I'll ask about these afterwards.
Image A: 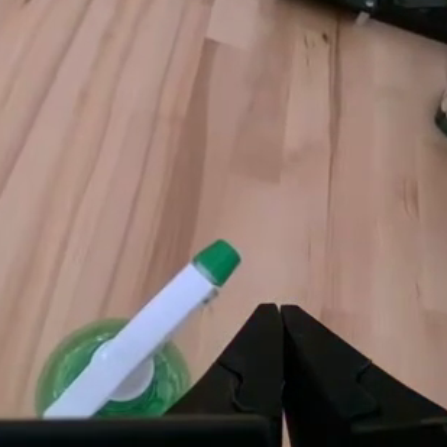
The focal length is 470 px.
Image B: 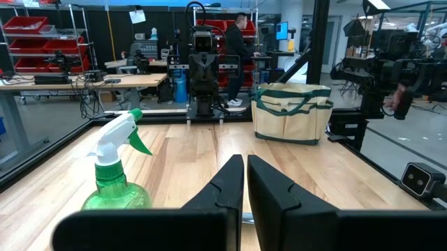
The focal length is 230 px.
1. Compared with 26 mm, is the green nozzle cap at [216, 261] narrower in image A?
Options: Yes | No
Yes
